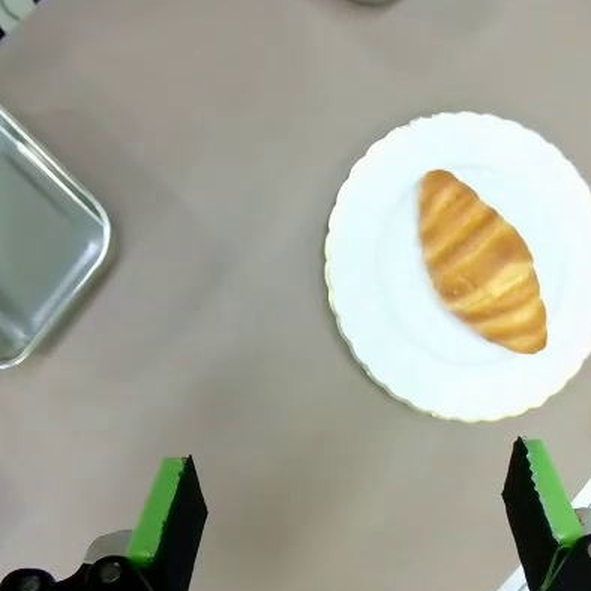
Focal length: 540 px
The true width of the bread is 2.9 inches.
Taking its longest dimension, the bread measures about 4.8 inches.
